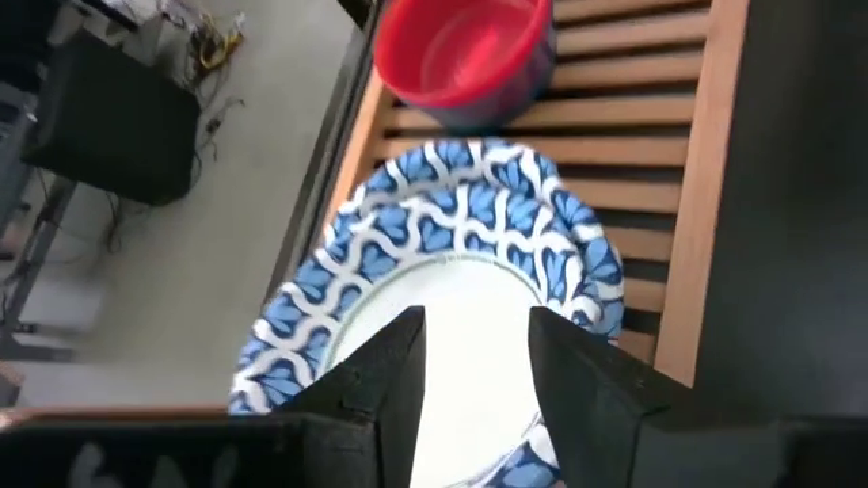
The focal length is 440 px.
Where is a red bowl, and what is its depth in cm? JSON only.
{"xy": [463, 50], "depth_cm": 31.5}
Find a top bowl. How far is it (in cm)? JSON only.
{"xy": [448, 293], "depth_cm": 25.4}
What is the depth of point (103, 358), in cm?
215.4
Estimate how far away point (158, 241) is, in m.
2.20
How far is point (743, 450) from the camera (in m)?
0.04
